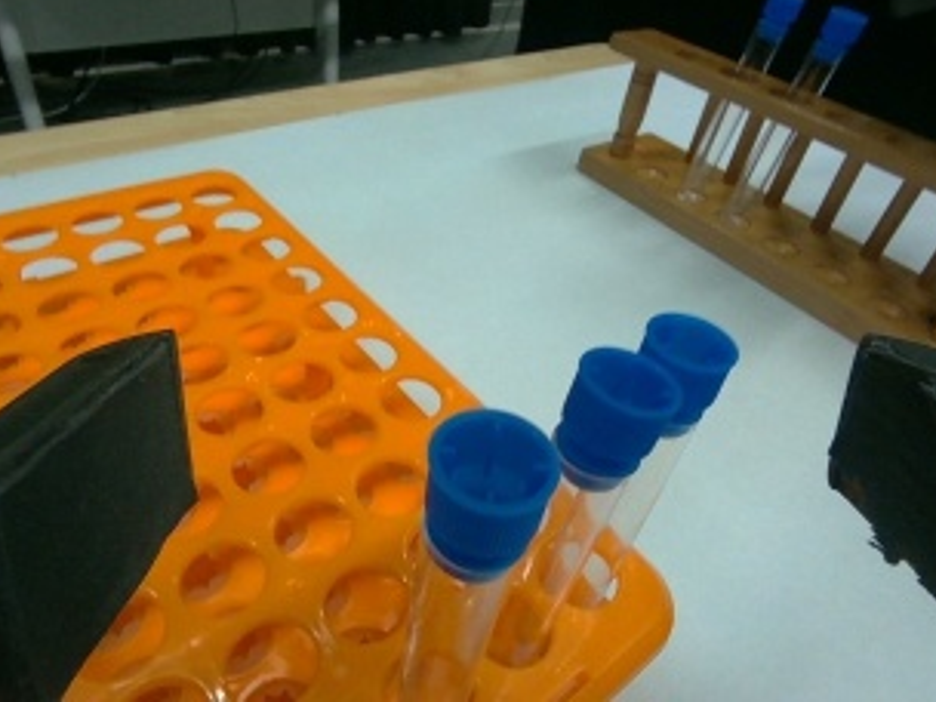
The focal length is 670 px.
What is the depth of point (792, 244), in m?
0.36
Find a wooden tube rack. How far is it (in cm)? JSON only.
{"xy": [869, 294], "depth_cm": 33.0}
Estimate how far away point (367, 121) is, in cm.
45.4
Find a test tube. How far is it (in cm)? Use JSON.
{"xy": [494, 472], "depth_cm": 8.4}
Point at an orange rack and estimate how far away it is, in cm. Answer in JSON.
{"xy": [263, 617], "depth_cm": 14.0}
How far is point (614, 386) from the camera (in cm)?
10.5
